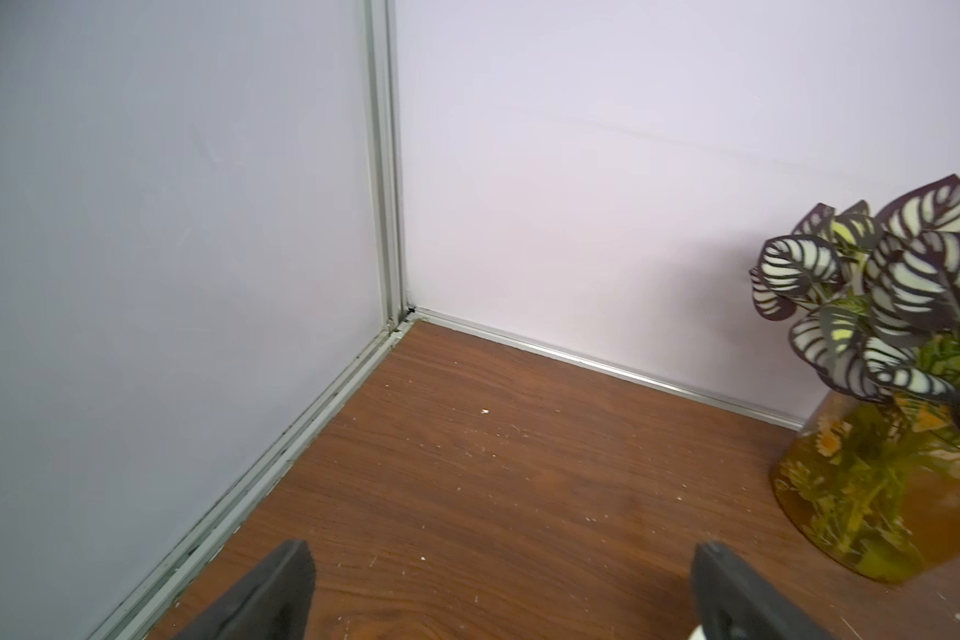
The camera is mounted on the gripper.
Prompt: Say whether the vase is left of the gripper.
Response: No.

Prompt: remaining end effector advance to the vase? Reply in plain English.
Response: Approximately 0.174 m.

